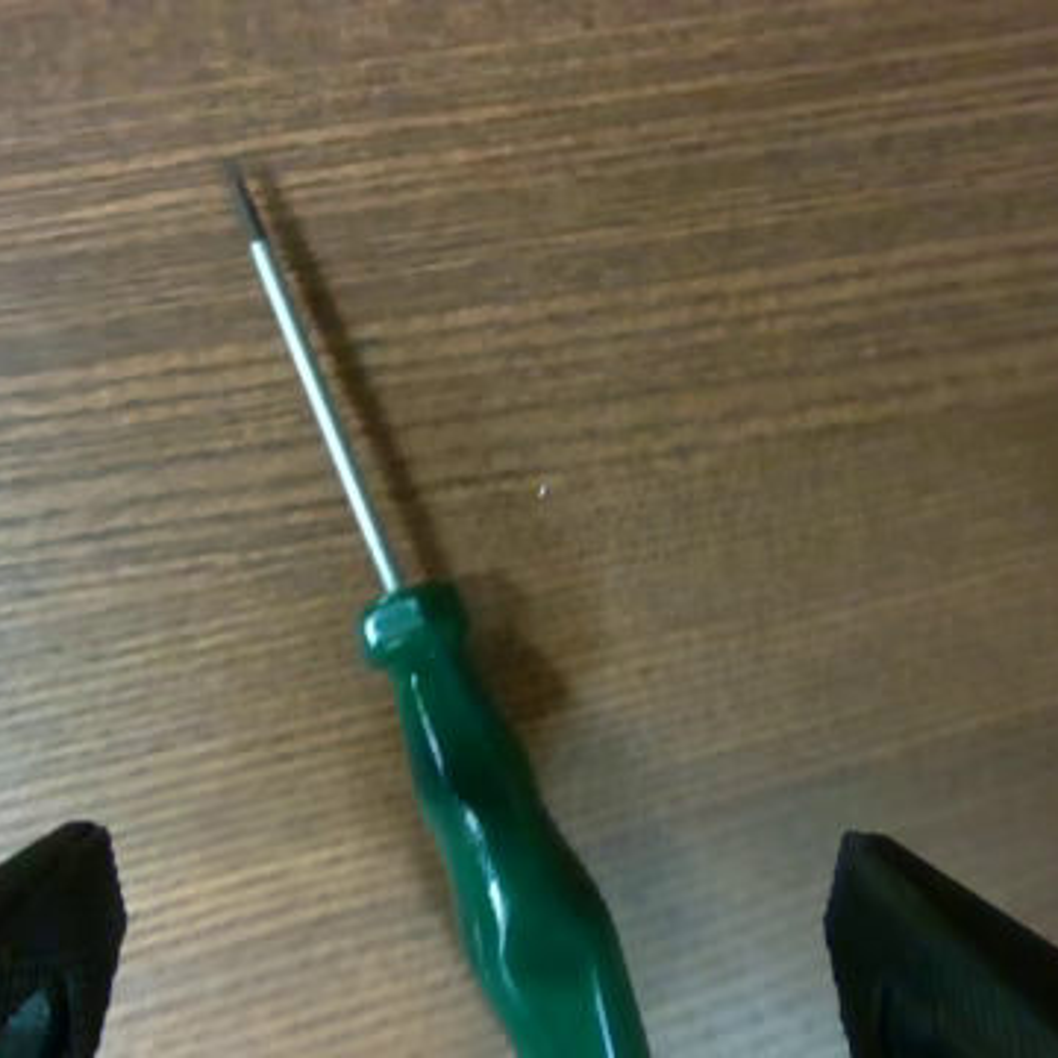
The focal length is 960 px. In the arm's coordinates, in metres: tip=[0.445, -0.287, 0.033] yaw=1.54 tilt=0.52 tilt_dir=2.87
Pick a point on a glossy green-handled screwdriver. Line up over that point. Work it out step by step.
Glossy green-handled screwdriver: pixel (530, 909)
Spot straight below the gripper: (440, 805)
Error right in the picture ~ 0.011 m
Error up in the picture ~ -0.013 m
Picture right, in the arm's axes = (cos(yaw), sin(yaw)) = (cos(1.54), sin(1.54)) = (0.031, 1.000)
Picture up, in the arm's axes = (-sin(yaw), cos(yaw)) = (-1.000, 0.031)
Move = error right * picture right + error up * picture up = 0.011 * (0.031, 1.000) + (-0.013) * (-1.000, 0.031) = (0.013, 0.011) m
Goal = tip + move = (0.445, -0.287) + (0.013, 0.011) = (0.458, -0.276) m
Length of the move = sqrt(0.013**2 + 0.011**2) = 0.017 m
Lined up before moving (within 0.02 m)? 0.017 < 0.02, so yes
